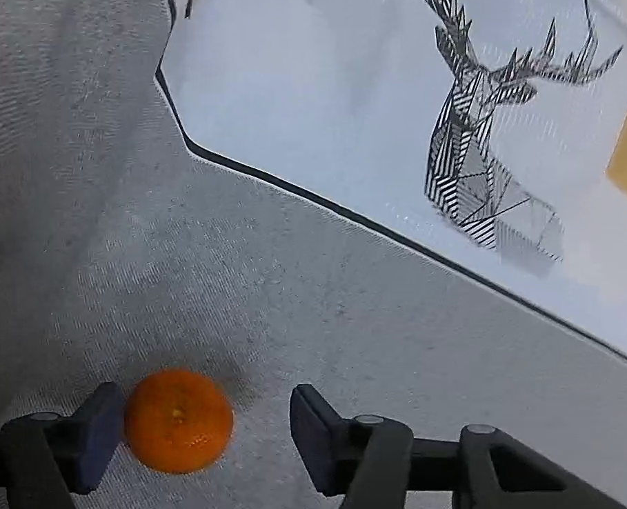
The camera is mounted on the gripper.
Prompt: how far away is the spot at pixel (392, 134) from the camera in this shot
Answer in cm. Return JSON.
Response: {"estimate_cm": 29.6}

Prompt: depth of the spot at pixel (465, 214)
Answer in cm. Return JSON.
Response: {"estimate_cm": 30.3}

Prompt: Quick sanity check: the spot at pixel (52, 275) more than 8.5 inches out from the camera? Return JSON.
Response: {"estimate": false}

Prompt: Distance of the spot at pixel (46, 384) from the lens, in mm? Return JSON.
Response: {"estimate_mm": 162}

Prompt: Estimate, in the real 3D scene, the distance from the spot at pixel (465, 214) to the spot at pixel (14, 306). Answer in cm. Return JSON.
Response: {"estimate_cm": 25.3}

